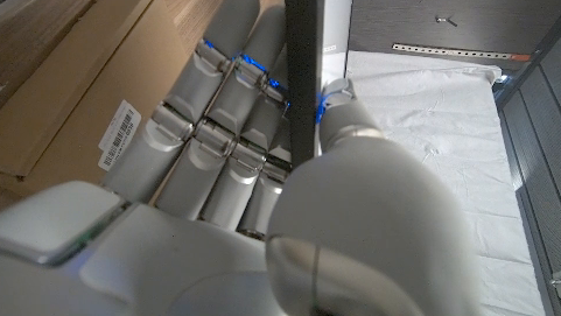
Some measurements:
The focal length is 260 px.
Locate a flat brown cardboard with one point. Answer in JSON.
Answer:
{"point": [57, 79]}
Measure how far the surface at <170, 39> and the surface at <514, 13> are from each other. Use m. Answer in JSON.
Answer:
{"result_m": 2.441}
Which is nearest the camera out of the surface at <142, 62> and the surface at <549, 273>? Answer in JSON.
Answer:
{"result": "surface at <142, 62>"}
